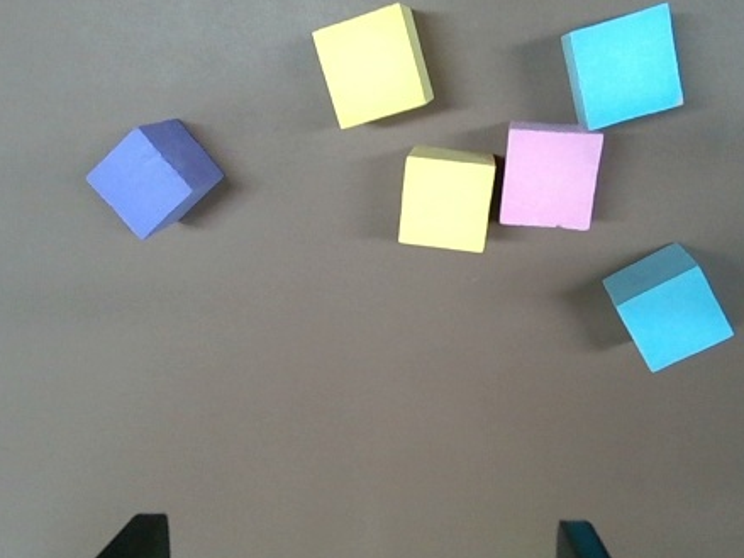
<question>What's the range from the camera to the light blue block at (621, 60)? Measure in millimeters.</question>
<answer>401 millimeters.</answer>
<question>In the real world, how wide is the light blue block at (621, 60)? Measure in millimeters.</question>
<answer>64 millimeters.</answer>
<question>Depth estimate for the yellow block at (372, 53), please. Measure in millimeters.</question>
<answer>418 millimeters.</answer>
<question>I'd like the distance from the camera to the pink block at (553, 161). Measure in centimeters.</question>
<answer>42.7 centimeters.</answer>
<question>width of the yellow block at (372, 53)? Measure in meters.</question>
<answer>0.063 meters.</answer>
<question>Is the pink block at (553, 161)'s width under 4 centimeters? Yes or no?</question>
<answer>No.</answer>
